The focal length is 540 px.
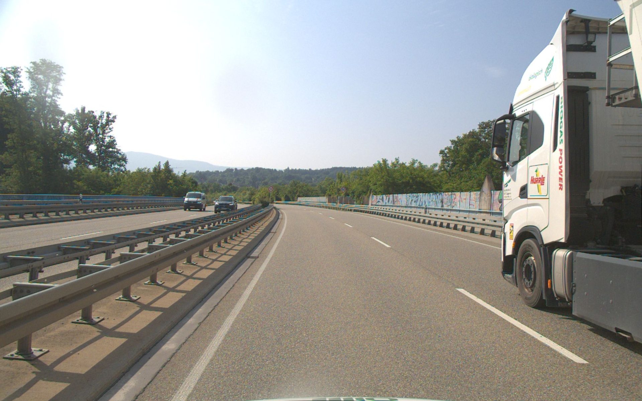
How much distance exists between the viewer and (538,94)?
792 centimetres

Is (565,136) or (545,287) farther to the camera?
(545,287)

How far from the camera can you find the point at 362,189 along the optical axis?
77454mm

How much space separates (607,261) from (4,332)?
5.89m

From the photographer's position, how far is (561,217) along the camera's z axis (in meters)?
7.14

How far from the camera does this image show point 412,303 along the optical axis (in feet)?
26.4

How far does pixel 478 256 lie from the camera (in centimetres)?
1493

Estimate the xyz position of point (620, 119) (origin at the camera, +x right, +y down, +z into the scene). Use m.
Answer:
(3.41, -0.86, 6.25)

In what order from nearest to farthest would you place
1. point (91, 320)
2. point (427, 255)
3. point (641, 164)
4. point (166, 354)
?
point (166, 354) < point (91, 320) < point (641, 164) < point (427, 255)

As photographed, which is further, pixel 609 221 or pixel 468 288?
pixel 468 288

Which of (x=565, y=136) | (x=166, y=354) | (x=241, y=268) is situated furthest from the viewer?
(x=241, y=268)

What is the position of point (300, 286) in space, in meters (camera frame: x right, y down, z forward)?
(-0.45, 1.51, 9.55)

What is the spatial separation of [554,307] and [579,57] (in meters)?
3.15

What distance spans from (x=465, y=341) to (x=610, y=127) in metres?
2.77

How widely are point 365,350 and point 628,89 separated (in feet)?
13.8

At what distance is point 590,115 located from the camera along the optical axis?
21.3ft

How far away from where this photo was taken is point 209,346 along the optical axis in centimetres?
560

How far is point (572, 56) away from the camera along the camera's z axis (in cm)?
707

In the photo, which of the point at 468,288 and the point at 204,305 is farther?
the point at 468,288

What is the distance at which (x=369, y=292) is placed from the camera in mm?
8924

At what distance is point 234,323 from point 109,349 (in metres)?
1.81

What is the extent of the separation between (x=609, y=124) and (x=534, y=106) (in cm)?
174

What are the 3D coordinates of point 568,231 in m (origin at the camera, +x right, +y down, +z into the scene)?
(3.12, 0.42, 6.93)
